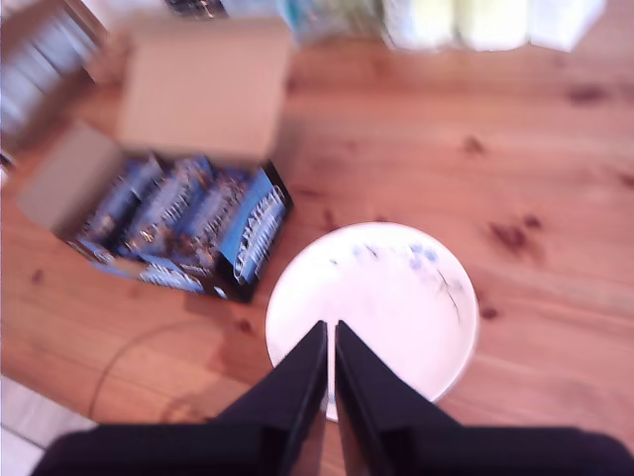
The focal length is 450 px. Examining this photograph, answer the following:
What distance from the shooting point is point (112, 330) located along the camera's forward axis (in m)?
0.52

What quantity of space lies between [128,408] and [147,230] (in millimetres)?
185

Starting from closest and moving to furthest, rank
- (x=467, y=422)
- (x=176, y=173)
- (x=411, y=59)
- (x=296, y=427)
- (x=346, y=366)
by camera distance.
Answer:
1. (x=296, y=427)
2. (x=346, y=366)
3. (x=467, y=422)
4. (x=176, y=173)
5. (x=411, y=59)

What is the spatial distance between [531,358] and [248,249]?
0.28 m

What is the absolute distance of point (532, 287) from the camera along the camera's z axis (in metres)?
0.41

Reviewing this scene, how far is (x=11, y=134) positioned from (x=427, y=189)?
74.9 centimetres

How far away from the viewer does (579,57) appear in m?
0.56

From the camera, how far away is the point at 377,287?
44.8 cm

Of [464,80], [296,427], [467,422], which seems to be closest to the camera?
[296,427]

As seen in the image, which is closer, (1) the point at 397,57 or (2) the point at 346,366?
(2) the point at 346,366

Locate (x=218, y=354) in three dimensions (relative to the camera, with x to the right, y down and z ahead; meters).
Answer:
(-0.109, 0.118, 0.467)

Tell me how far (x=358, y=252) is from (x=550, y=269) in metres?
0.18

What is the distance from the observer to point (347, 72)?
2.199 ft

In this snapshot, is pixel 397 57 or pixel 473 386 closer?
pixel 473 386

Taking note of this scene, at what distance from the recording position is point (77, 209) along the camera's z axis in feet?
1.76

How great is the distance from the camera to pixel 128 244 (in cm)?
50.9

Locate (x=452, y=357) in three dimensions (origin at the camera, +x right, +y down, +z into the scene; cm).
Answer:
(10.8, 9.8, 37.6)

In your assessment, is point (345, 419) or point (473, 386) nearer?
point (345, 419)

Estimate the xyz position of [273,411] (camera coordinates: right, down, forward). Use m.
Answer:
(-0.009, 0.031, 0.082)

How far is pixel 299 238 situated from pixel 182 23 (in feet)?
0.94

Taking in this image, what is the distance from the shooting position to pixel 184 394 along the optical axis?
45.3cm

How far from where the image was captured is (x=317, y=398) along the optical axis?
0.10 meters

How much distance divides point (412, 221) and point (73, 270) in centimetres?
44.5
